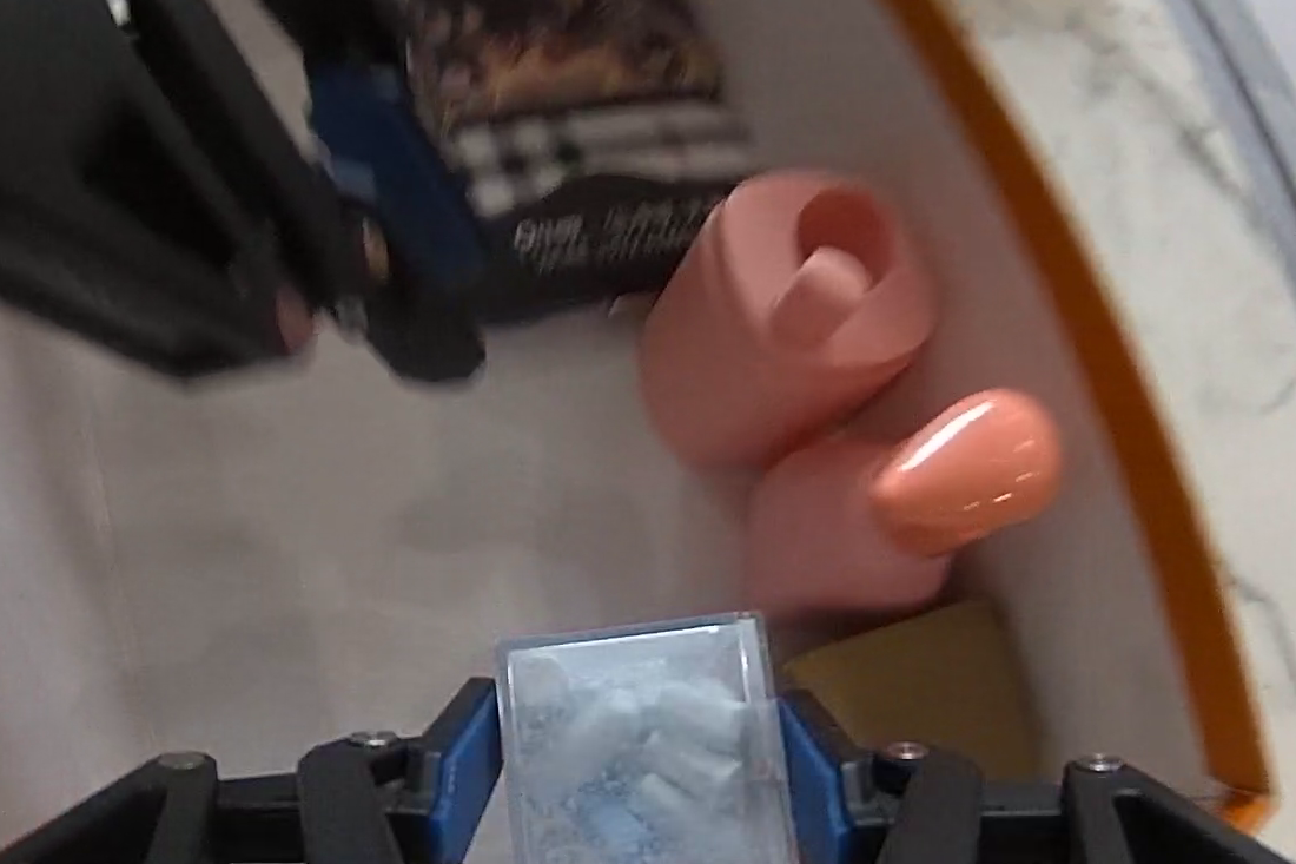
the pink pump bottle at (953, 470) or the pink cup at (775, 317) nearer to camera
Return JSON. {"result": "pink pump bottle"}
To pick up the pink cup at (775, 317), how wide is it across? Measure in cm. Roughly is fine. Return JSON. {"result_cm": 5}
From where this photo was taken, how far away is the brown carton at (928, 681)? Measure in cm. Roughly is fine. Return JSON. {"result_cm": 19}
